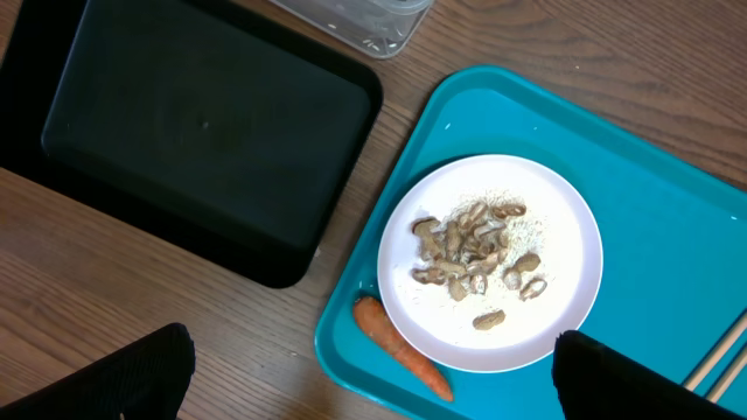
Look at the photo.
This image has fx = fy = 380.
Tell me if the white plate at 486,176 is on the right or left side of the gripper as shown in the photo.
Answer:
Right.
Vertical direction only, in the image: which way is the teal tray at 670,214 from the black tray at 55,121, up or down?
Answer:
Down.
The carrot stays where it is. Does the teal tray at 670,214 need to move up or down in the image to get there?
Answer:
Down.
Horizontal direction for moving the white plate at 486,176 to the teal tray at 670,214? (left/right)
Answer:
Right.
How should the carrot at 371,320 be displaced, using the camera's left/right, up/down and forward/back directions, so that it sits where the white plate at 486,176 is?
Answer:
4 inches to the right, 5 inches up, 0 inches forward.
